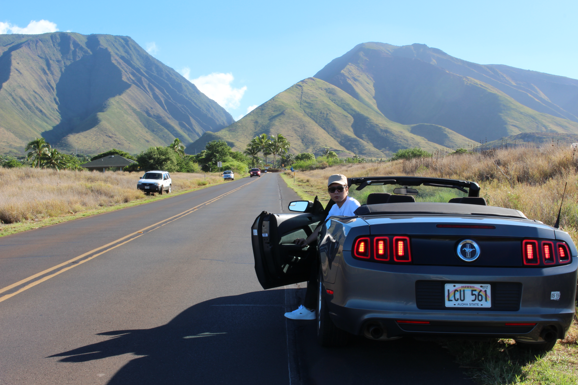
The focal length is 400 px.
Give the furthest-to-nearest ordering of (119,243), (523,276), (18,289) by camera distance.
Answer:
(119,243) → (18,289) → (523,276)

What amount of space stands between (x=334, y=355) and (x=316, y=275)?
86 cm

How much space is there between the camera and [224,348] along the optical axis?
12.6ft

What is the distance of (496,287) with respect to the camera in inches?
117

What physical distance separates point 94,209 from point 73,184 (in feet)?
24.5

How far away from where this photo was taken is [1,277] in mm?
6516

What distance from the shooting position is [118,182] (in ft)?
106

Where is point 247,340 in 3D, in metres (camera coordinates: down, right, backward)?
(1.49, -0.41, -4.05)

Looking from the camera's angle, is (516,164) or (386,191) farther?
(386,191)

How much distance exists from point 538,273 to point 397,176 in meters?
2.29

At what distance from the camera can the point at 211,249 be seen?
29.2ft

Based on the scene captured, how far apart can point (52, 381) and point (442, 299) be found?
3.08 metres

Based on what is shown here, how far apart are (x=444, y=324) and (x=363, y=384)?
0.78 metres

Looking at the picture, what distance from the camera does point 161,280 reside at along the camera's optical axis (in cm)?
633

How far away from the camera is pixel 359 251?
10.4 ft

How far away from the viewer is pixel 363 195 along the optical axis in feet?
59.3

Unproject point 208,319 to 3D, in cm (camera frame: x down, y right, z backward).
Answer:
(146, -92, -463)

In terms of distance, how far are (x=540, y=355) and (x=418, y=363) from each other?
104cm

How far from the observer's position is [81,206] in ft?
63.7

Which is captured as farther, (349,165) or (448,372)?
(349,165)

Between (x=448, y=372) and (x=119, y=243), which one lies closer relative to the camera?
(x=448, y=372)

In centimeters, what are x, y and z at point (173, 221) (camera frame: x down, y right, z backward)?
(101, -395, -1380)

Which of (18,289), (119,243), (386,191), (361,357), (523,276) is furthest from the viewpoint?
(386,191)
